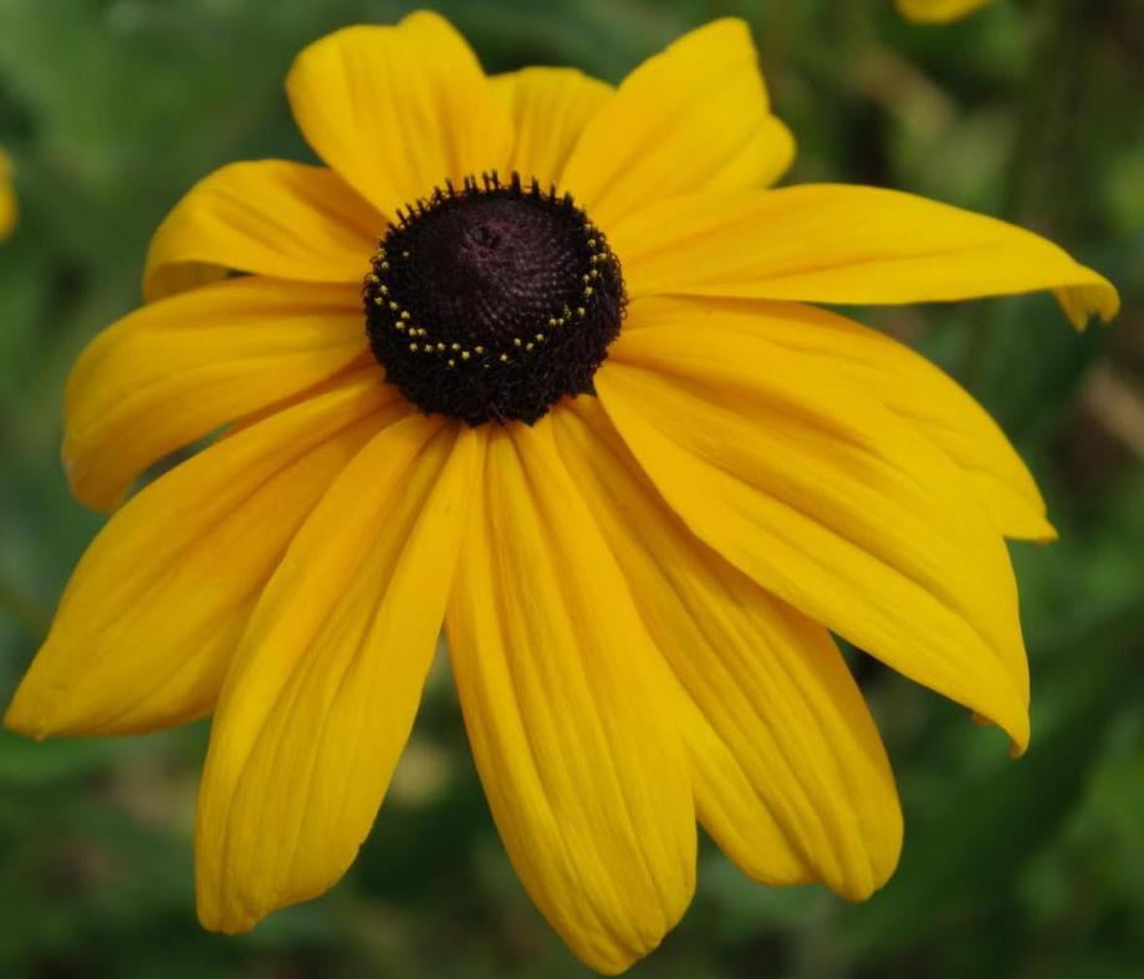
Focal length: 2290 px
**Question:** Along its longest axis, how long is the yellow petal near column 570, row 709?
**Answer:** 3.4 centimetres

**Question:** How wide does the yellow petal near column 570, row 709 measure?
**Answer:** 1.3 centimetres

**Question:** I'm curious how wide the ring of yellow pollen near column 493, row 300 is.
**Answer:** 1.7 centimetres

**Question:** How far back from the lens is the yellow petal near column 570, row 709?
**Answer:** 14.3 centimetres

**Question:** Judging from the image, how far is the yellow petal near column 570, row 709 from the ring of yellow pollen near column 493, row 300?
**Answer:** 2.9 centimetres

